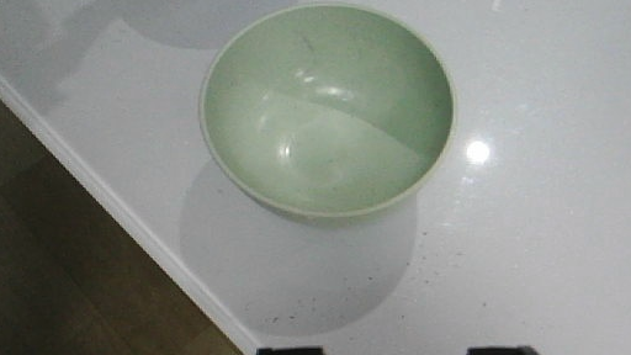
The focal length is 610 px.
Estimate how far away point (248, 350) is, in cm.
32.6
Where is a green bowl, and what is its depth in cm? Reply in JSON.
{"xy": [328, 101], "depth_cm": 36.9}
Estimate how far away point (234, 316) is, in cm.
33.1
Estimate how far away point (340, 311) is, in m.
0.336
